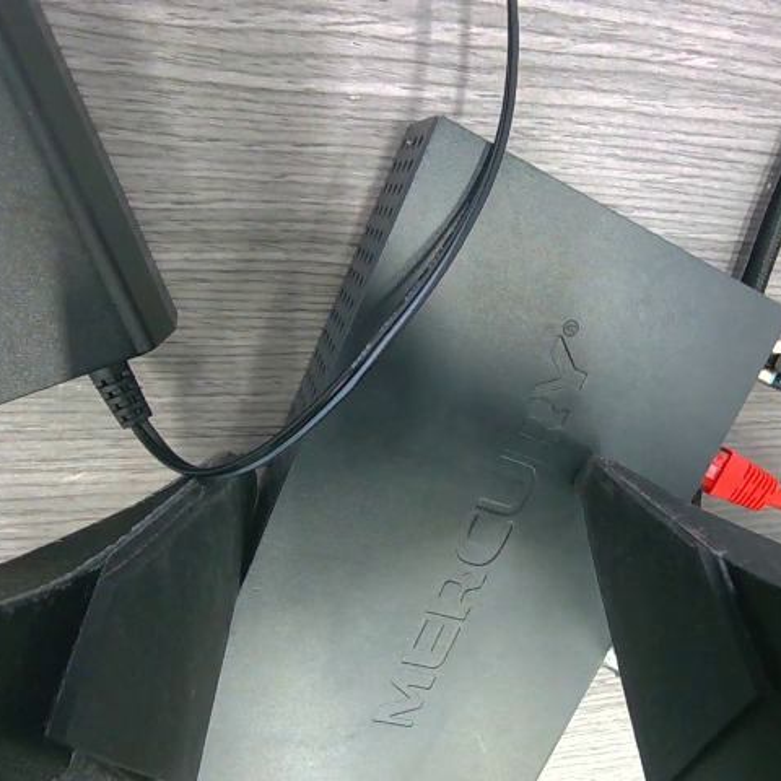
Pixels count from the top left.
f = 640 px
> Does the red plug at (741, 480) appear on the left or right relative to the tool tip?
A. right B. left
A
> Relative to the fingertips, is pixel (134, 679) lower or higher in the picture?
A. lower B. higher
A
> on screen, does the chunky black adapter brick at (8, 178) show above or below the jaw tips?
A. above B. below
A
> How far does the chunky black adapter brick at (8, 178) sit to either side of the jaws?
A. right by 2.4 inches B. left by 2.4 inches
B
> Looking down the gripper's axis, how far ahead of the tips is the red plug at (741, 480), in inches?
0.4 inches.
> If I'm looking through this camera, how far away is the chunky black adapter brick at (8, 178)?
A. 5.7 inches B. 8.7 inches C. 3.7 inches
C
